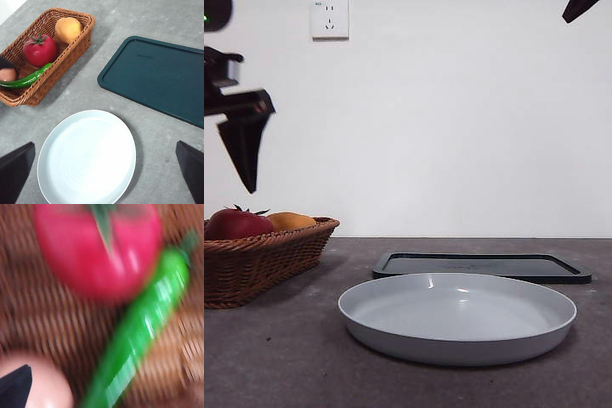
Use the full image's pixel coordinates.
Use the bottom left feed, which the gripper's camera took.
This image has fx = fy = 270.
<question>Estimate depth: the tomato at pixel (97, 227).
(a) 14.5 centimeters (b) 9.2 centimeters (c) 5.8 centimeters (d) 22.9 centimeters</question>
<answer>a</answer>
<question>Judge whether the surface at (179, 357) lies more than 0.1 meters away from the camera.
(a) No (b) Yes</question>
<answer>b</answer>
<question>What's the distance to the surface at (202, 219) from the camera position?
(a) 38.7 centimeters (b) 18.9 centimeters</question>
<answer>b</answer>
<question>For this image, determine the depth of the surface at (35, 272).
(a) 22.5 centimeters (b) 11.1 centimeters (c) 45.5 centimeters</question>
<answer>a</answer>
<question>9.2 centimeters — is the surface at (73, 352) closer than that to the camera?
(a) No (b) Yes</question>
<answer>a</answer>
